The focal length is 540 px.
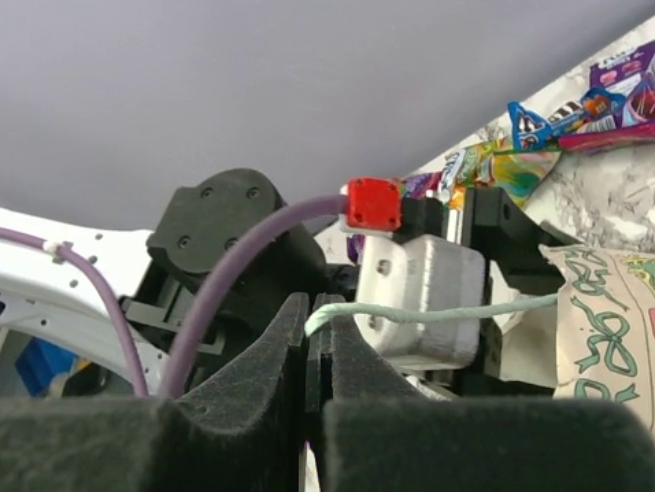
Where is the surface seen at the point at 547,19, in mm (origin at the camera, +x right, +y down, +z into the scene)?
(261, -268, 624)

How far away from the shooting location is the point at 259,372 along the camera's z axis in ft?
0.295

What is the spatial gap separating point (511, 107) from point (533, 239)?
1.143 ft

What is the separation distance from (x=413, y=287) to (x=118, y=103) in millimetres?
593

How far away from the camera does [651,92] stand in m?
0.476

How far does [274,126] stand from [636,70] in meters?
0.421

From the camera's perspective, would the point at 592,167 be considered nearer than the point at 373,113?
Yes

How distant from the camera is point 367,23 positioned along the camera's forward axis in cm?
61.1

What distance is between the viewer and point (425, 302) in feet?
0.567

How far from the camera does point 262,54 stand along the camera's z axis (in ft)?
2.068

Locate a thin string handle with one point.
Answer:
[447,309]

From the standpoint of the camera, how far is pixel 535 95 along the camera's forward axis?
65.4 centimetres

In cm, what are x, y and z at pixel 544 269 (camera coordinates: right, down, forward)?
(10.7, 1.1, 26.4)

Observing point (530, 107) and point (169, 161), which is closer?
point (530, 107)

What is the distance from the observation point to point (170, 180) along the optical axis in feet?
2.492

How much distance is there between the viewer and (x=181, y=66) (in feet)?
2.076

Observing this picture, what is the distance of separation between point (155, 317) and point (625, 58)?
52.9 centimetres
